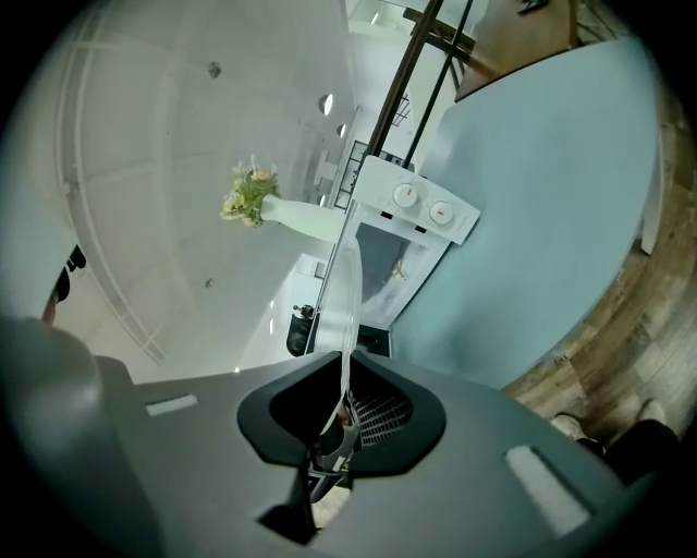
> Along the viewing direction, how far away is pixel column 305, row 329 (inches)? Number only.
41.5
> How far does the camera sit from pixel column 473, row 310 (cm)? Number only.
23.9
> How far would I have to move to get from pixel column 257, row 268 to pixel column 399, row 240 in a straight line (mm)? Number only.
4271
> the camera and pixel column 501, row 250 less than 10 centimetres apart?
No
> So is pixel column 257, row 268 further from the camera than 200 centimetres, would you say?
Yes
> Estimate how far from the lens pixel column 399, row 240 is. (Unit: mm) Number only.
354
